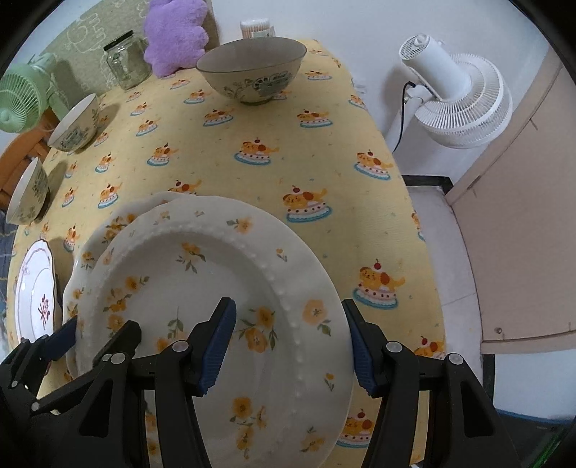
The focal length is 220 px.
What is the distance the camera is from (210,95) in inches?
9.78

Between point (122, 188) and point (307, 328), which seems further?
point (122, 188)

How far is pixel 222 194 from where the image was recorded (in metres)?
0.187

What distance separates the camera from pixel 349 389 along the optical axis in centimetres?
7.8

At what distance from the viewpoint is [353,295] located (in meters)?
0.155

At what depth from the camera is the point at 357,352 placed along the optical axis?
8.3 centimetres

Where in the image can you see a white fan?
(457, 94)

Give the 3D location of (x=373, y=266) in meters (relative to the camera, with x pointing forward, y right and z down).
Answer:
(0.161, 0.067, 0.016)

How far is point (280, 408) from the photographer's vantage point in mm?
83

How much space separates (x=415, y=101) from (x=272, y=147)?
0.422 metres

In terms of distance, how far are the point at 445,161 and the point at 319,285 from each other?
1.135 metres

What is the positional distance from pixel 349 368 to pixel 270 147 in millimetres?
199

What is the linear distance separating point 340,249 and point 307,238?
0.087ft

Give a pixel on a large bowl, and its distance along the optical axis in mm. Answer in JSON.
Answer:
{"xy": [251, 68], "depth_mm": 157}

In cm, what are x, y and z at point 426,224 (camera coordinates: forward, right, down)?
(95.9, 71.1, -11.3)

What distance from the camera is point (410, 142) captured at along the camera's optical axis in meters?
0.729

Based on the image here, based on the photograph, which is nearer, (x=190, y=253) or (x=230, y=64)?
(x=190, y=253)

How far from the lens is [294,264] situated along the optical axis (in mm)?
108

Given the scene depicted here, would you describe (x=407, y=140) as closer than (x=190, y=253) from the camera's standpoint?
No
